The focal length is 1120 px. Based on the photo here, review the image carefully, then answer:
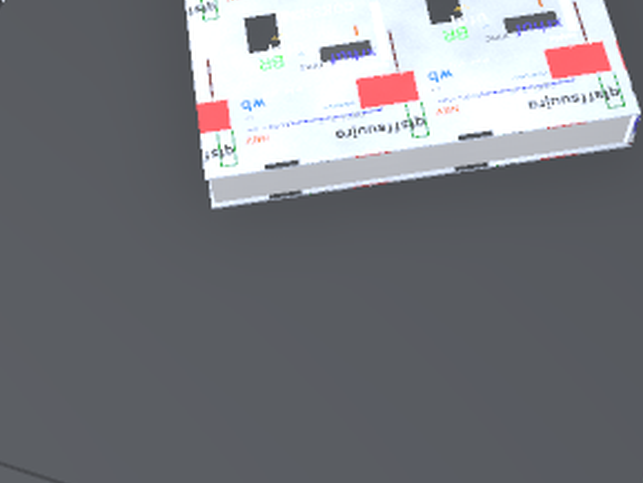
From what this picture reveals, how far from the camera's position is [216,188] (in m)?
0.450

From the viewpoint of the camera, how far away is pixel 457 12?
47.7 centimetres

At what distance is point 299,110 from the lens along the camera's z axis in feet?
1.493

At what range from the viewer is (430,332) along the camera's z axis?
426 millimetres

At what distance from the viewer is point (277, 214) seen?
0.456 metres

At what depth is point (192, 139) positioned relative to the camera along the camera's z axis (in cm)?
47.7
